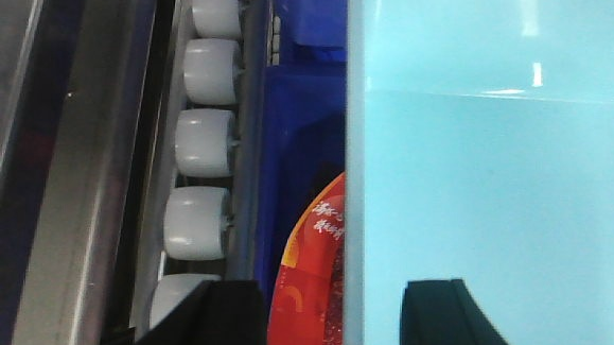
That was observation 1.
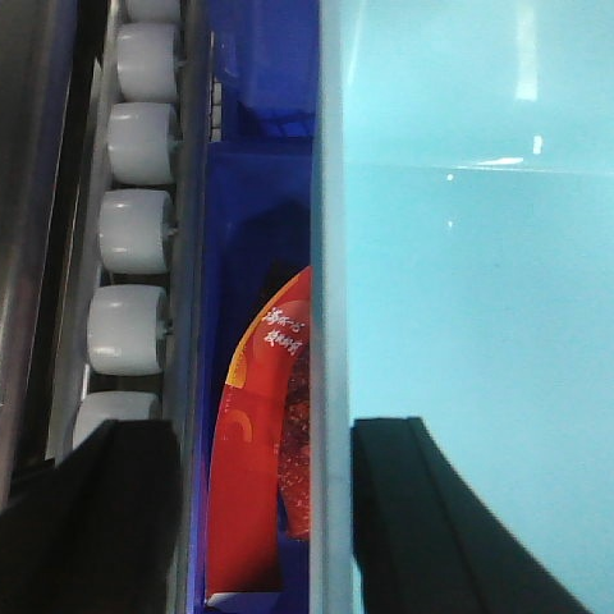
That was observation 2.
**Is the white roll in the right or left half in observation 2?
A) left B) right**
A

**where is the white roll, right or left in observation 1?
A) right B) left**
B

